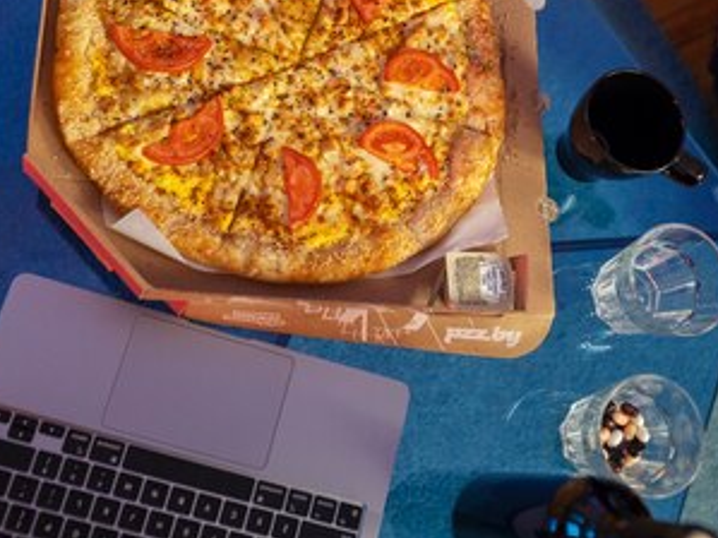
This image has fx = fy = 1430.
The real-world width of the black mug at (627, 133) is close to 0.084 meters.
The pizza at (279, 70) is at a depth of 1.153 meters.
